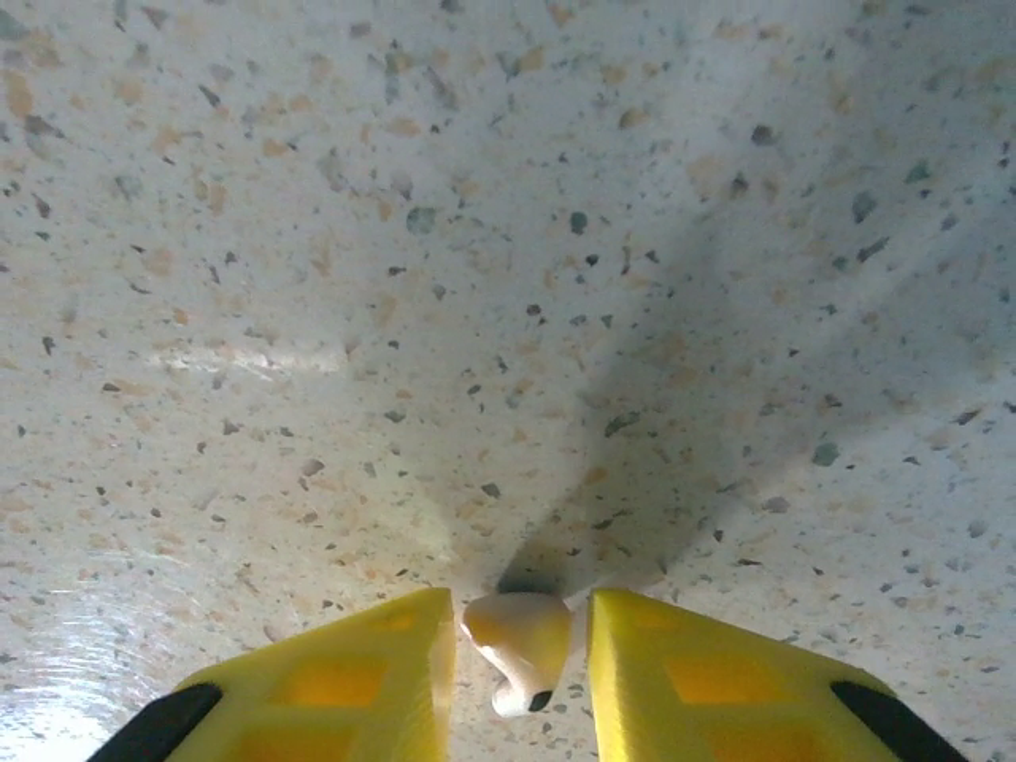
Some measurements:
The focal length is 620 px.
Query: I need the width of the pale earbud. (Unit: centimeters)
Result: Somewhere near 1.3 cm.
